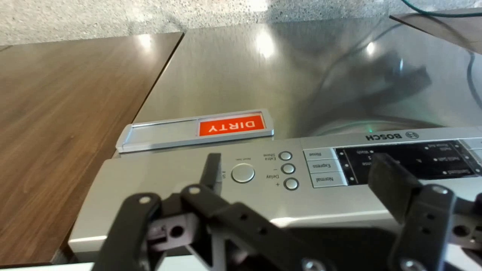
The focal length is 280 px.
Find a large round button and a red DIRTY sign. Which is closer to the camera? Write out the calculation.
Large round button: at (243, 173), depth ≈ 25.0 cm
Red DIRTY sign: at (231, 125), depth ≈ 32.5 cm
Compare the depths: 25.0 < 32.5
Answer: large round button
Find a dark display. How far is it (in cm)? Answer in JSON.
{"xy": [433, 160], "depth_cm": 24.7}
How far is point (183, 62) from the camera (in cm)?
54.1
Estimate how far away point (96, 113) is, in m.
0.41
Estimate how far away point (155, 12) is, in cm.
86.4
